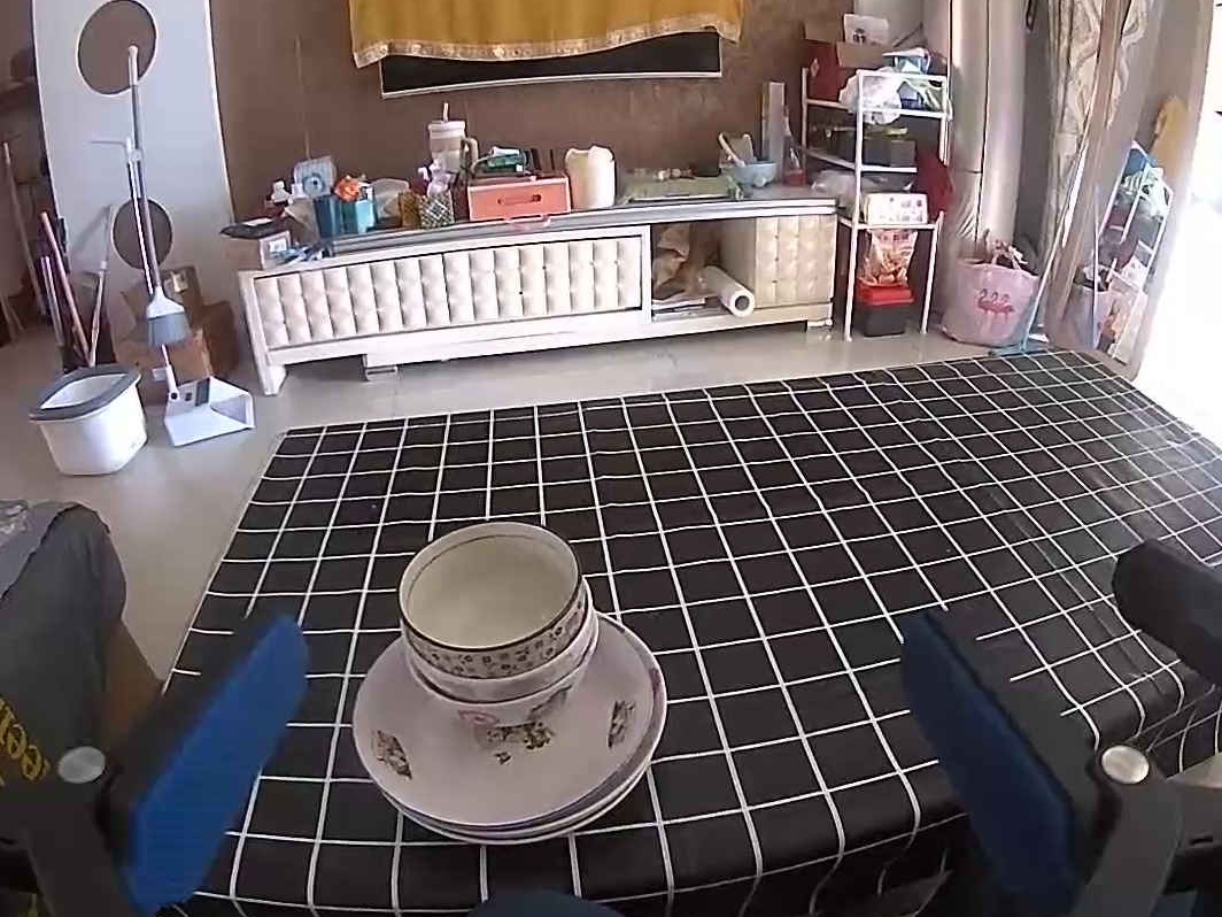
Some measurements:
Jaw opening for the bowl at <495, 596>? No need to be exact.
approximately 94mm

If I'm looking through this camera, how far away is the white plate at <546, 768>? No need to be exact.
approximately 355mm

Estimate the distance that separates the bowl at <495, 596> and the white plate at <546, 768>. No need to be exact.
approximately 110mm

